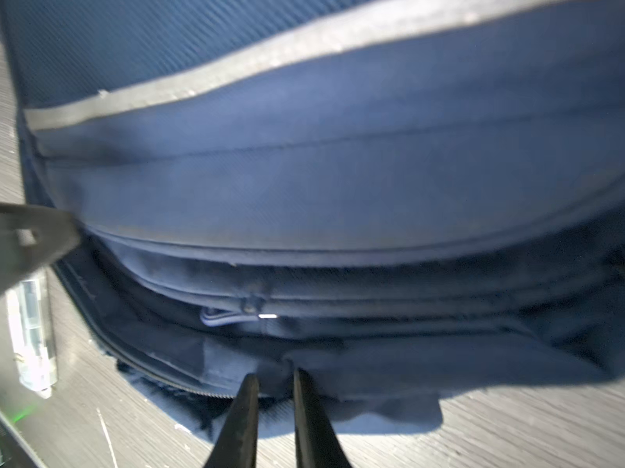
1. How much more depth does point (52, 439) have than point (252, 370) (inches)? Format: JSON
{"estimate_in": 6.1}
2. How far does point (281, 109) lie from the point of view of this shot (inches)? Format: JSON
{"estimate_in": 2.5}
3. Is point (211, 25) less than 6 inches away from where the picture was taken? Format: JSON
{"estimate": true}
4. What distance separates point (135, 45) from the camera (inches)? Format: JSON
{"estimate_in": 2.7}
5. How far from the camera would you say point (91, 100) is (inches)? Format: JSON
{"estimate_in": 3.0}
